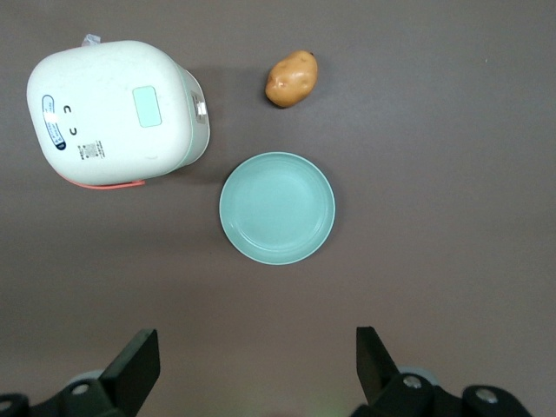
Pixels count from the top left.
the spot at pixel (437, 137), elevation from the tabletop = 0.000 metres
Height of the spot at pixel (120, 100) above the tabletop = 0.188 metres
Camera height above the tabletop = 0.587 metres
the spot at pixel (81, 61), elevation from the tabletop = 0.186 metres
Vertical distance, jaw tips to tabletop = 0.446 metres
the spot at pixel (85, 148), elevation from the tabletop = 0.188 metres
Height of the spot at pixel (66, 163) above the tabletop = 0.186 metres
